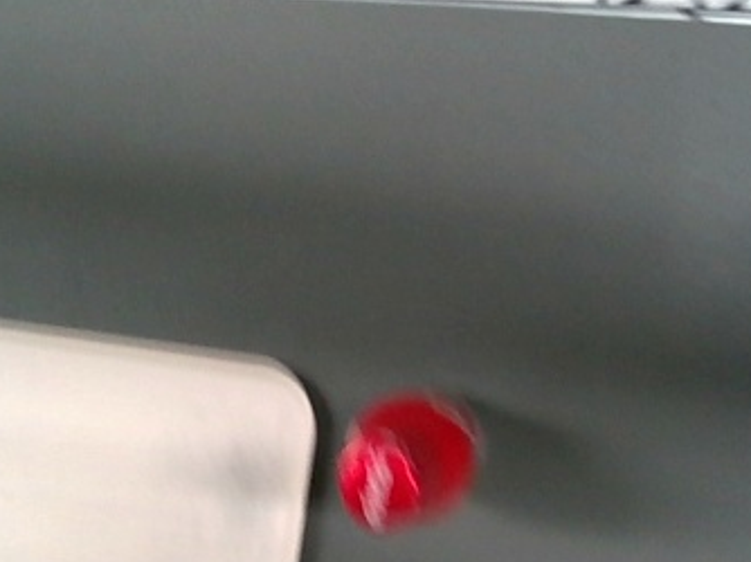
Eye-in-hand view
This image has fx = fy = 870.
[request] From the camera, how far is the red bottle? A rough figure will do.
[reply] Approximately 30 centimeters.
